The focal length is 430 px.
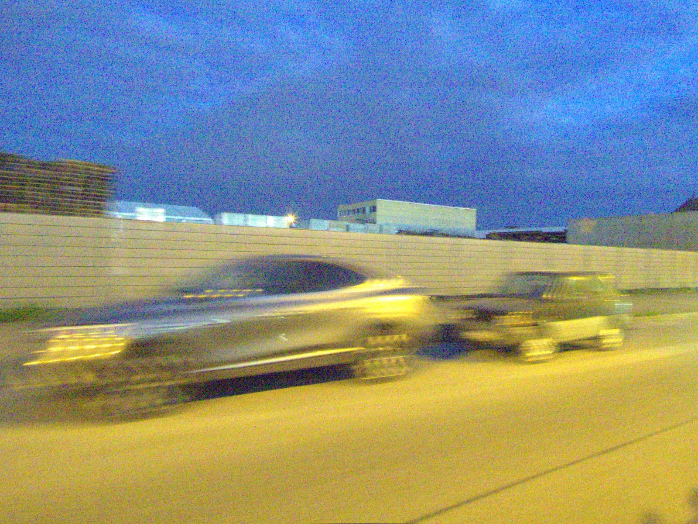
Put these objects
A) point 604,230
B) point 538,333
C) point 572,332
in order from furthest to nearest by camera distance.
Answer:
point 604,230
point 572,332
point 538,333

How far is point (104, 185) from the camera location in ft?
52.3

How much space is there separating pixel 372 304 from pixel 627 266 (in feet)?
63.2

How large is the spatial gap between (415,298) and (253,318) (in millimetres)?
2264

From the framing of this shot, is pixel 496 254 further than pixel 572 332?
Yes

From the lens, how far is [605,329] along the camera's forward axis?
7.54m

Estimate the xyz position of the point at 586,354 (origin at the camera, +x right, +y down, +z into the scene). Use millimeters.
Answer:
(3892, 1454, 6865)

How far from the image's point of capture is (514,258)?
52.1 ft

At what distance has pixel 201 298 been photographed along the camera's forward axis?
436cm

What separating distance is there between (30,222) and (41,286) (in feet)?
4.03

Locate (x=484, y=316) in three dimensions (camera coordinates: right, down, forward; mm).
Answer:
(2172, 840, 6785)

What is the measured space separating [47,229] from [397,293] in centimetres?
766

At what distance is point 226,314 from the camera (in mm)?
4406

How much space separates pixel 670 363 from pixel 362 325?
4.91 metres

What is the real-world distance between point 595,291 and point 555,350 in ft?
5.14

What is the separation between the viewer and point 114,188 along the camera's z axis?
53.0 feet

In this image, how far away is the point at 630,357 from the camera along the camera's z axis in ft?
21.6

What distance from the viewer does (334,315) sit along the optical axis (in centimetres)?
507

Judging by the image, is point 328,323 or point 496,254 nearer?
point 328,323

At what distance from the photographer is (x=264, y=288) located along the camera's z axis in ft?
15.3

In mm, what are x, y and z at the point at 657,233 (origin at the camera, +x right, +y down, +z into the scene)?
(27676, -2439, 37344)

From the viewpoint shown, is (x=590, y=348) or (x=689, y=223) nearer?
(x=590, y=348)

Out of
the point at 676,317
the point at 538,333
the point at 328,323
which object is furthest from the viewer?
the point at 676,317
